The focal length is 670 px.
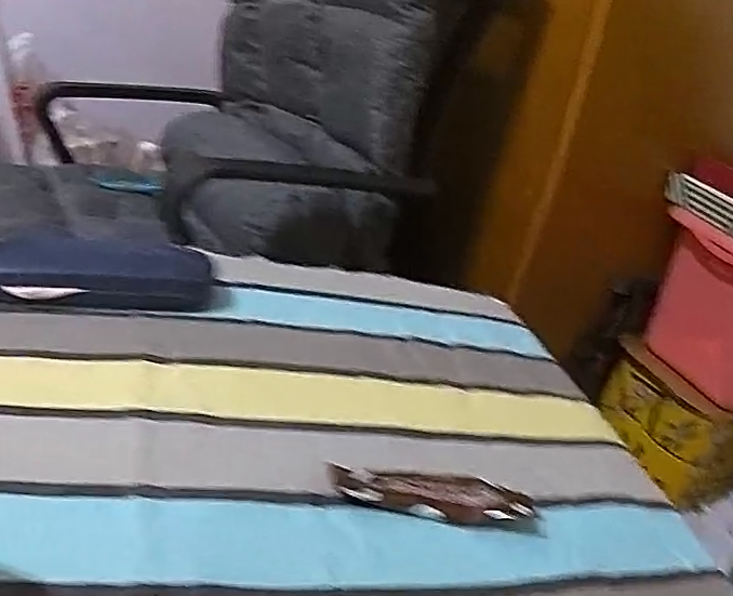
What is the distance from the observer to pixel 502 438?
0.351 m

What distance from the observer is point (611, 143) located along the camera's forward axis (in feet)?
2.428

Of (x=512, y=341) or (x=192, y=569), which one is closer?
(x=192, y=569)

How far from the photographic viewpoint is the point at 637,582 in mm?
271

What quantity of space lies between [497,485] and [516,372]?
0.511 feet

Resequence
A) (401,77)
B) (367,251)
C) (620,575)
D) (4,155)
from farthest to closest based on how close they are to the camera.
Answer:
(4,155) > (367,251) > (401,77) > (620,575)

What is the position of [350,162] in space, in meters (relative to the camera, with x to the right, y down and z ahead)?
(-0.012, -0.133, 0.644)

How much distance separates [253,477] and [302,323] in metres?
0.157

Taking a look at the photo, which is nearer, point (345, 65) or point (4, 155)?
point (345, 65)

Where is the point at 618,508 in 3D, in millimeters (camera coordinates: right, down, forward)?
(136, 102, 321)

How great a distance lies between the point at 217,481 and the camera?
25.7cm

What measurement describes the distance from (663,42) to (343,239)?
0.470 meters

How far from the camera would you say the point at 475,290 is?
811 mm

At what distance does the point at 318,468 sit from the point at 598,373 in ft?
2.336

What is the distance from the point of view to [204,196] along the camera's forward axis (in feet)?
2.189

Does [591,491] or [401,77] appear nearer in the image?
[591,491]

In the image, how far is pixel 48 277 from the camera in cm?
35.1

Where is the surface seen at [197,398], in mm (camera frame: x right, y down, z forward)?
(-80, 47, 306)

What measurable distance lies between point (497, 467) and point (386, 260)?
38.5 centimetres

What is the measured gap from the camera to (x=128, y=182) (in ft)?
2.478

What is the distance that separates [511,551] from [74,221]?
52.7cm

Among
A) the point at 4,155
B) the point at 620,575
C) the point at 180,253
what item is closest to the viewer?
the point at 620,575

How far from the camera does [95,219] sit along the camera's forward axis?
630 mm
